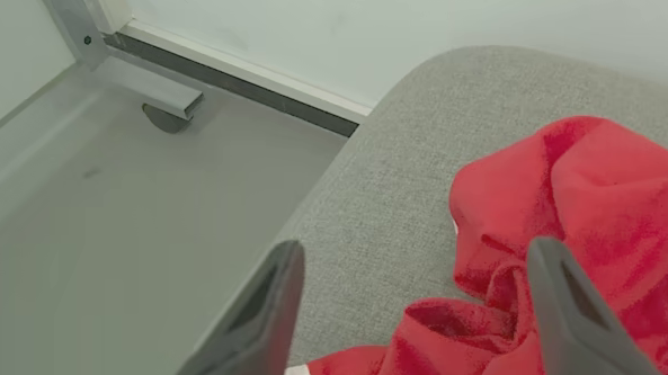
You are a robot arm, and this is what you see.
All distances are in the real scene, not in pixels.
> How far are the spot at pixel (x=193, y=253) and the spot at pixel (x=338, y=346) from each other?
Approximately 51.3cm
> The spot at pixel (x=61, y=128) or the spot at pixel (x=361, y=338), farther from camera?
The spot at pixel (x=61, y=128)
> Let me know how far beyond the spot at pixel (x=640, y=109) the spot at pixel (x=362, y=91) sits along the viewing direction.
Approximately 33.4cm
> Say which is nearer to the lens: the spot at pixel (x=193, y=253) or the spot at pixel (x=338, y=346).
The spot at pixel (x=338, y=346)
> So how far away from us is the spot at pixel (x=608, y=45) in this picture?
Approximately 48.3cm
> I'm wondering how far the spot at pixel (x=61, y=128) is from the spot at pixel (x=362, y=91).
Approximately 47.1cm
